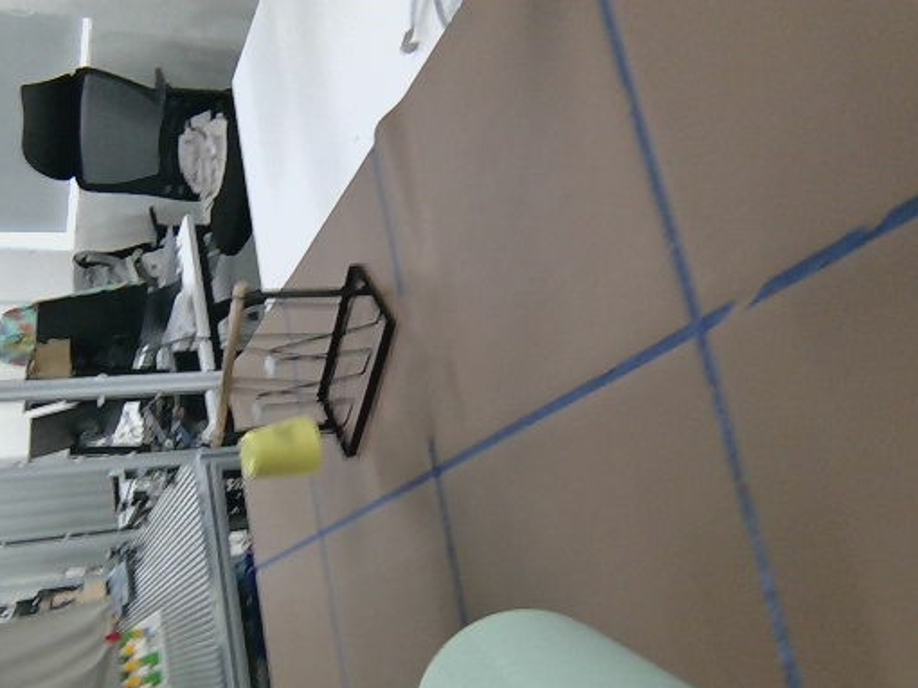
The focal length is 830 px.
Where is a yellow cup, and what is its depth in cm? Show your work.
Position in the image: (287, 449)
Edge pixels: (240, 455), (321, 442)
Apparent size = √((321 - 240)² + (455 - 442)²) = 82 px
Real size ≈ 10.3 cm
Distance = focal length · real size / apparent size = 830 · 10.3 / 82 = 104.3 cm
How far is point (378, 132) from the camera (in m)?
0.985
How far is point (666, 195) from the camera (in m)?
0.574
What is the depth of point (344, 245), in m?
1.107
